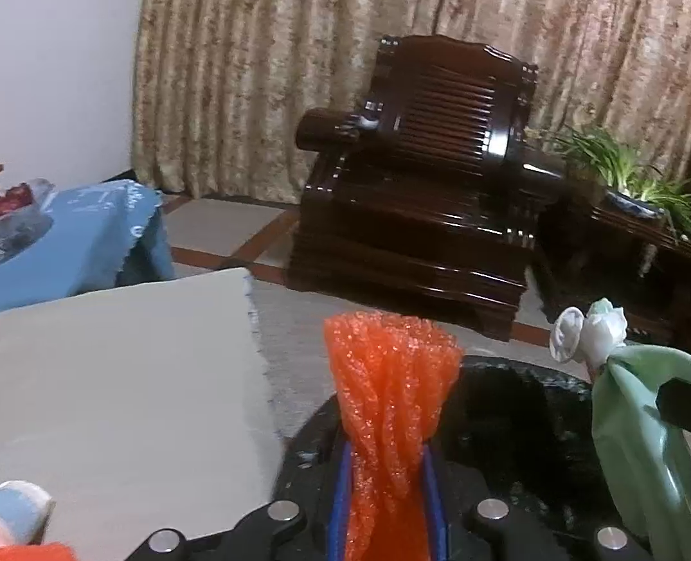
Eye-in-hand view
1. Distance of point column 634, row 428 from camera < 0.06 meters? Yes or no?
No.
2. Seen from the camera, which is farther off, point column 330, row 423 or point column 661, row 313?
Point column 661, row 313.
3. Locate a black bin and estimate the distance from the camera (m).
column 521, row 404, 0.35 meters
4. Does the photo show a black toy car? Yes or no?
No.
